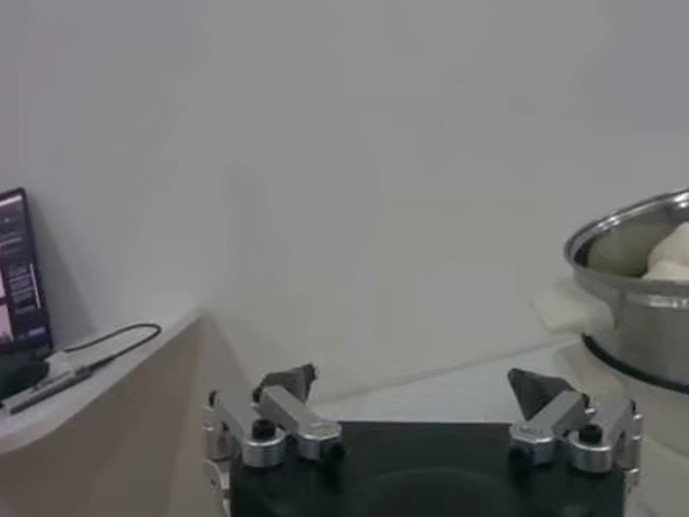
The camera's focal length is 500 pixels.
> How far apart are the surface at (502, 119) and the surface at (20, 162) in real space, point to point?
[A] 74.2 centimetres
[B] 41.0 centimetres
A
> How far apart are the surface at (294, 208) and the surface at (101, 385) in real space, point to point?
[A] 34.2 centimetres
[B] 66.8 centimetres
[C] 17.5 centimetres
A
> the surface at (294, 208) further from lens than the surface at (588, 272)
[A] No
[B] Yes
B
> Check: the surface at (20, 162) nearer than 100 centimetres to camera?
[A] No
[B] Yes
B
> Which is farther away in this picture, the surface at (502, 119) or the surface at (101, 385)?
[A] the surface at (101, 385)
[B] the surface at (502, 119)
B
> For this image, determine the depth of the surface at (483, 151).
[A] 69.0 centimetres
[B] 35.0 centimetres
A
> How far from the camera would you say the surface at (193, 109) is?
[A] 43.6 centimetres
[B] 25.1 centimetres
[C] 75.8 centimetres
C
